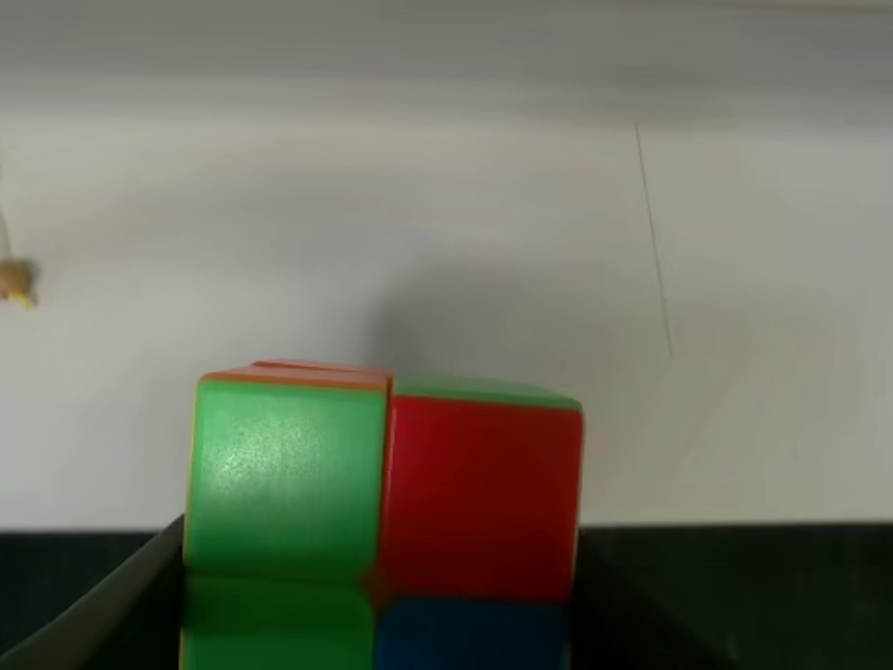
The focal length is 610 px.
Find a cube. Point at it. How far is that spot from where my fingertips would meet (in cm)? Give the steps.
Where the fingertips would meet: pixel (377, 528), depth ≈ 9.9 cm
Cube: pixel (484, 438), depth ≈ 7.8 cm
Forward = object depth - fingertip depth = 7.8 - 9.9 = -2.1 cm
Right of the fingertips ≈ 1.4 cm
Down from the fingertips ≈ -1.8 cm
Total distance = √(forward² + right² + down²) = √((-2.1)² + 1.4² + (-1.8)²) = 3.1 cm
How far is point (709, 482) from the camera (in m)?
0.18
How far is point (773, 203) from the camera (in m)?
0.21
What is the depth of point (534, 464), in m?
0.08
